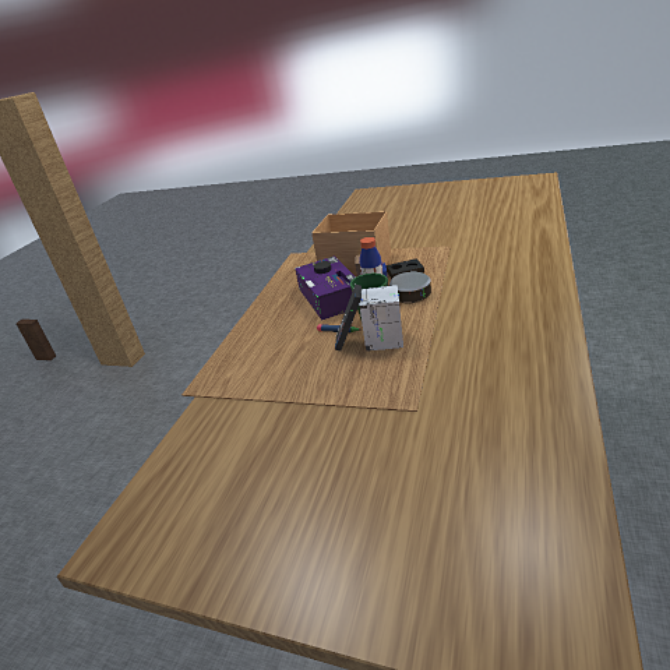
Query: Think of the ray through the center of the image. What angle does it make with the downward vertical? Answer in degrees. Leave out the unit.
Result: 58
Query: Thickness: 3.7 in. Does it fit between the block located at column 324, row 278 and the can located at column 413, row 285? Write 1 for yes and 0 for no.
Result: 0
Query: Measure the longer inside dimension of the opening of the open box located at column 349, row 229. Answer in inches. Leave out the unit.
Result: 5.8
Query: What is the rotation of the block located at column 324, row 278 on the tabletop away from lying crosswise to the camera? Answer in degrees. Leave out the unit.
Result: 70
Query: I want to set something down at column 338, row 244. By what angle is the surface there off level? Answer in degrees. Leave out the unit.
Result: 90
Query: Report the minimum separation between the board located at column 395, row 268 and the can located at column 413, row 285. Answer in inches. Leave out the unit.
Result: 1.6
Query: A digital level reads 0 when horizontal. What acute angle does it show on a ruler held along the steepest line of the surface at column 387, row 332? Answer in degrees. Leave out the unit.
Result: 90
